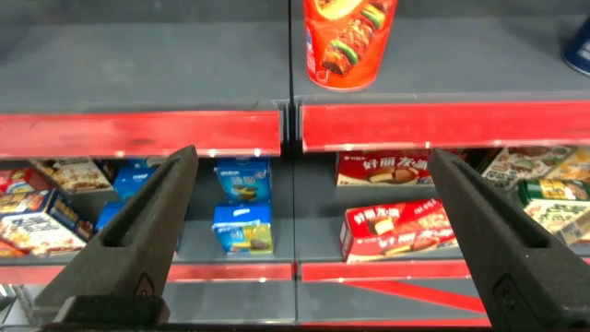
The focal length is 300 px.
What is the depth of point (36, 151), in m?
0.280
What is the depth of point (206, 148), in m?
0.282
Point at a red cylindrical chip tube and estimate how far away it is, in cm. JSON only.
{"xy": [348, 41], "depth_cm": 23.8}
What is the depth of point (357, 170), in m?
0.664
